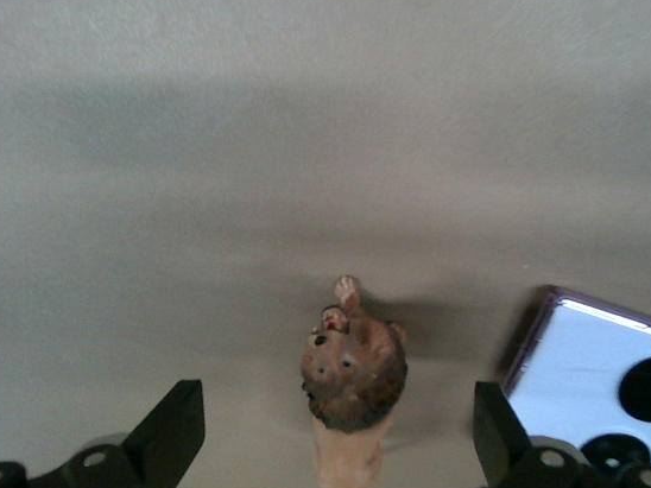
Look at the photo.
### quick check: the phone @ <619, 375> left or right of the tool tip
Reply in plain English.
With respect to the fingers, the phone @ <619, 375> is located on the right.

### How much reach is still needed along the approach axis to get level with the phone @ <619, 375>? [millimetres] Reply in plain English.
The fingertips would draw level with the phone @ <619, 375> after a forward move of 17 mm.

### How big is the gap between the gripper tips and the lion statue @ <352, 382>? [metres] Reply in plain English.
The Euclidean distance from the gripper fingertips to the lion statue @ <352, 382> is 0.038 m.

